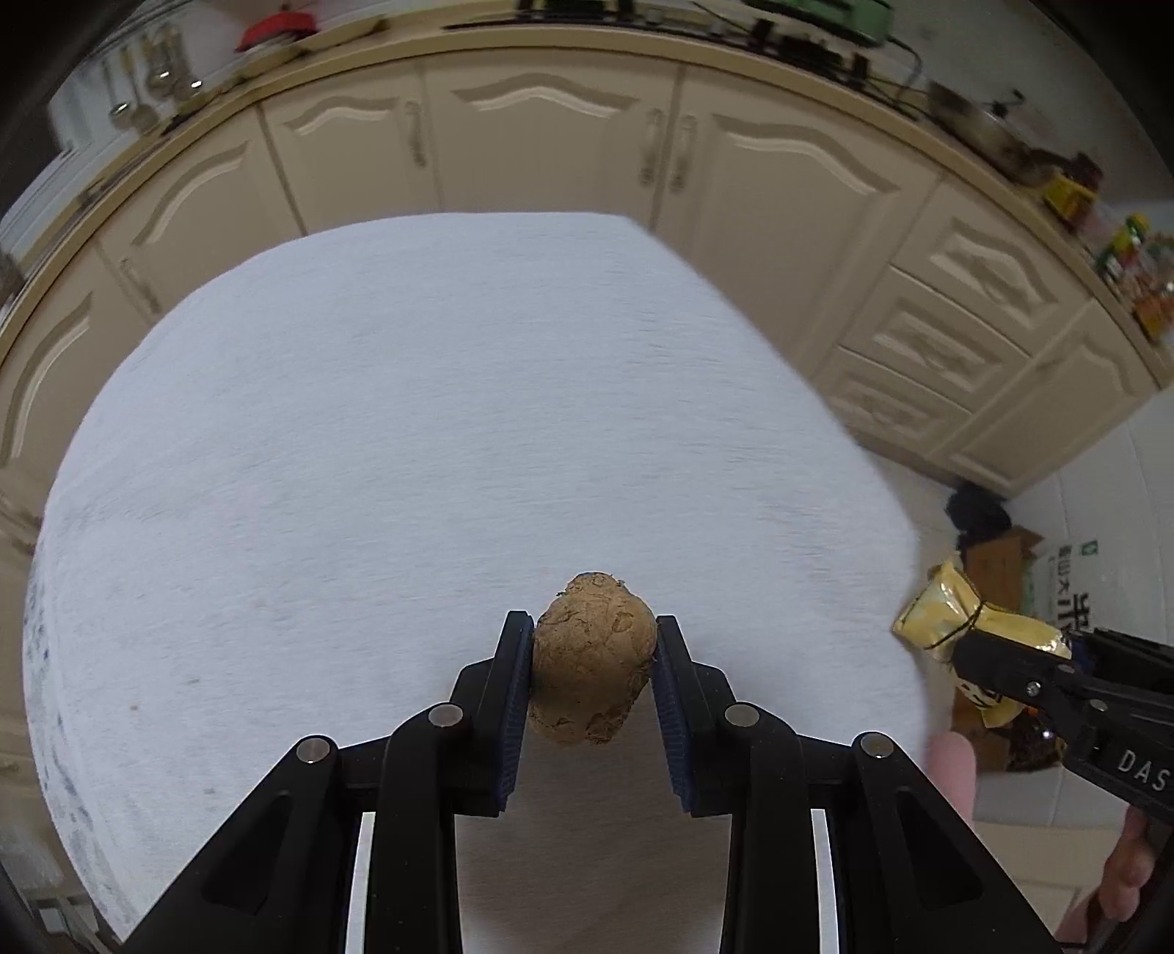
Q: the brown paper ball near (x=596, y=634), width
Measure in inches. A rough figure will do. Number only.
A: 1
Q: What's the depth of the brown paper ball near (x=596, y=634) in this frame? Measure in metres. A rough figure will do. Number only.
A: 0.10
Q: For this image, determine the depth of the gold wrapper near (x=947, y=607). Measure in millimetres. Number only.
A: 118
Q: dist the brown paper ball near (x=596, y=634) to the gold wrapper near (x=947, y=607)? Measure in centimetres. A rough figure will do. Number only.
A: 12
